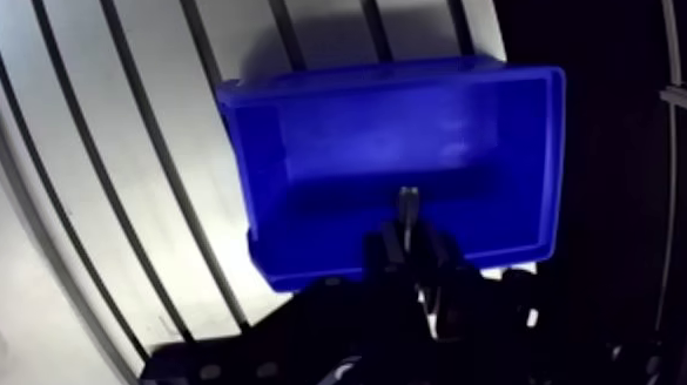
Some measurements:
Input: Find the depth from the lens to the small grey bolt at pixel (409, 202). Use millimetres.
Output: About 172 millimetres.
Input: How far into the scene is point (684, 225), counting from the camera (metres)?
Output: About 1.44 metres.
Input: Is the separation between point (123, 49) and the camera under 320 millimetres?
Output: Yes.
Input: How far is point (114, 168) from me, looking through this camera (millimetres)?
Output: About 274 millimetres.
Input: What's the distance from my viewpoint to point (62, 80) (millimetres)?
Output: About 251 millimetres.
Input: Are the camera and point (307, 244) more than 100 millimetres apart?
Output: Yes.
